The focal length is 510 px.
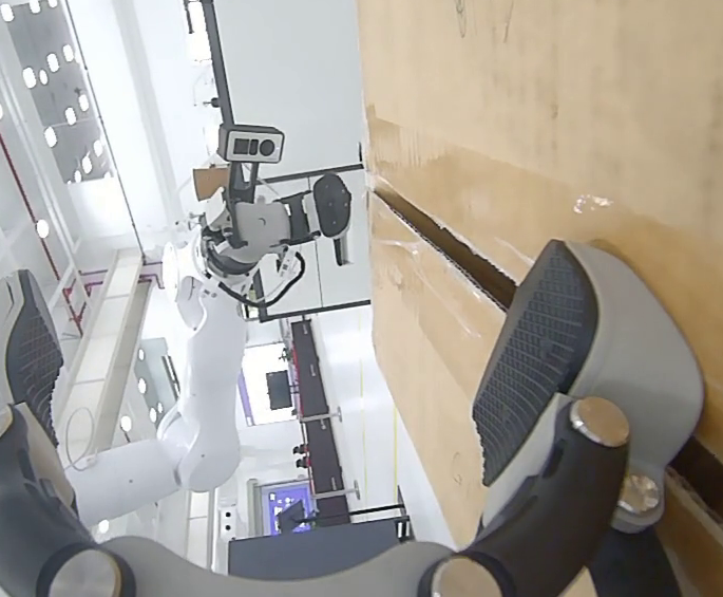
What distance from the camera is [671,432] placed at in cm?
9.0

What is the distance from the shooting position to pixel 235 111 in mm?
907

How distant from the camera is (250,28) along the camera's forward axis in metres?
0.831

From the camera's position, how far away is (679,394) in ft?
0.292

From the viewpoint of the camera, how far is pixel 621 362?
0.288ft

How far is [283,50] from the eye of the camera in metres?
0.865

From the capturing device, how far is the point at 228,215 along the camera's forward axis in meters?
0.497
